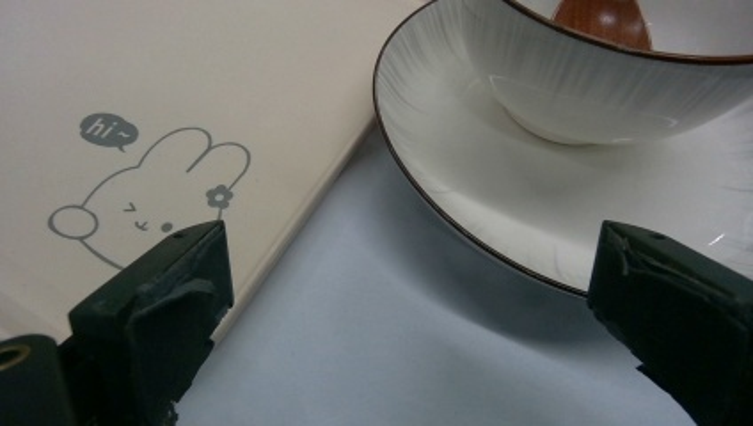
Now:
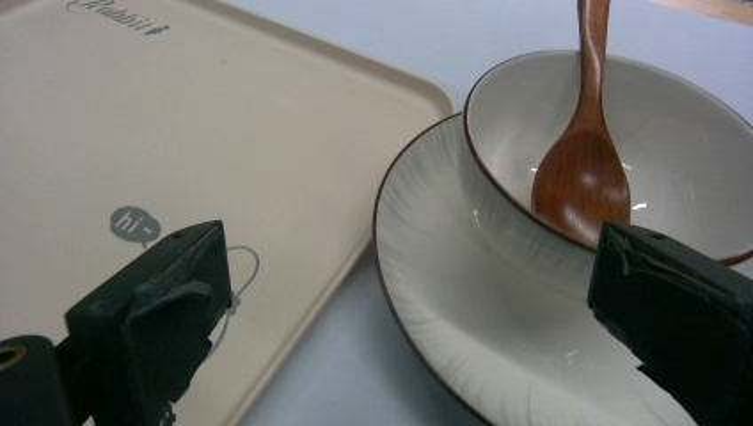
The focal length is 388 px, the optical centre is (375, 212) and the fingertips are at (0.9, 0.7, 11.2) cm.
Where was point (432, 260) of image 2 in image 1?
[439, 138]
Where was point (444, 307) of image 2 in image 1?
[457, 180]
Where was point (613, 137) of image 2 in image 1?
out of view
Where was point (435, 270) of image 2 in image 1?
[444, 146]
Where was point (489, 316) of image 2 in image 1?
[506, 188]
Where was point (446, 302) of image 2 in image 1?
[459, 175]
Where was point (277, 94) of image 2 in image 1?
out of view
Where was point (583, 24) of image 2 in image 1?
out of view
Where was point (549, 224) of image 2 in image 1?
[579, 32]
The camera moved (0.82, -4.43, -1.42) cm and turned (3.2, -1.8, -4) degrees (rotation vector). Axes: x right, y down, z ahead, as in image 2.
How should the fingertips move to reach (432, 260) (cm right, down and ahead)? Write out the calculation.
Match in image 1: (439, 138)
Lens distortion: small
Without the rotation = (439, 138) rotated by (-3.2, 1.8, 4) degrees = (455, 165)
Shift in y = 165 - 260 = -95 px
Pixels from centre = 165 - 212 = -47 px
Depth = (focal length × move down - pixels from centre × move ahead) / shift = (388 × (-4.43) - (-47) × (-1.42)) / (-95) = (-1718.84 - 66.74) / (-95) = -1785.58 / (-95) = 18.8 cm
Right of the camera = (x - centre x) × depth / focal length = (432 - 375) × 18.8 / 388 = 2.8 cm
Down from the camera = (y - centre y) × depth / focal length = (260 - 212) × 18.8 / 388 = 2.3 cm
From the fingertips = (right, down, depth) - fingertips = (2.8, 2.3, 18.8) - (0.9, 0.7, 11.2) = (1.9, 1.6, 7.6) cm
Between the fingers? no
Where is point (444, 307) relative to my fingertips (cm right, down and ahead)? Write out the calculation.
Match in image 1: (457, 180)
Lens distortion: small
Without the rotation = (457, 180) rotated by (-3.2, 1.8, 4) degrees = (471, 208)
Shift in y = 208 - 307 = -99 px
Pixels from centre = 208 - 212 = -4 px
Depth = (focal length × move down - pixels from centre × move ahead) / shift = (388 × (-4.43) - (-4) × (-1.42)) / (-99) = (-1718.84 - 5.68) / (-99) = -1724.52 / (-99) = 17.4 cm
Right of the camera = (x - centre x) × depth / focal length = (444 - 375) × 17.4 / 388 = 3.1 cm
Down from the camera = (y - centre y) × depth / focal length = (307 - 212) × 17.4 / 388 = 4.3 cm
From the fingertips = (right, down, depth) - fingertips = (3.1, 4.3, 17.4) - (0.9, 0.7, 11.2) = (2.2, 3.6, 6.2) cm
Between the fingers? no
